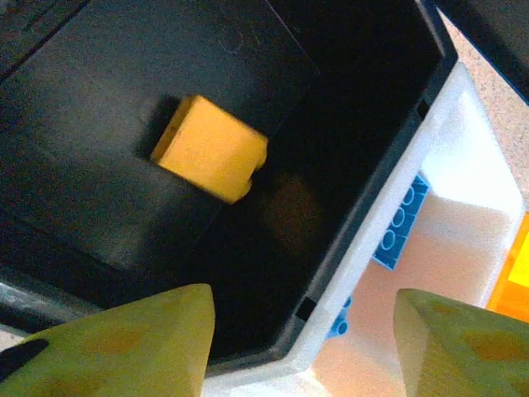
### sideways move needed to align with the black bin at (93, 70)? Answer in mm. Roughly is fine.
83 left

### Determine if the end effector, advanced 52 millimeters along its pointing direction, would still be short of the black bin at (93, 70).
Yep

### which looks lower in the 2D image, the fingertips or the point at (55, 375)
The point at (55, 375)

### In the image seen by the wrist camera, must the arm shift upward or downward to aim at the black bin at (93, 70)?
up

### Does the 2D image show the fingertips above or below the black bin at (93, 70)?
Below

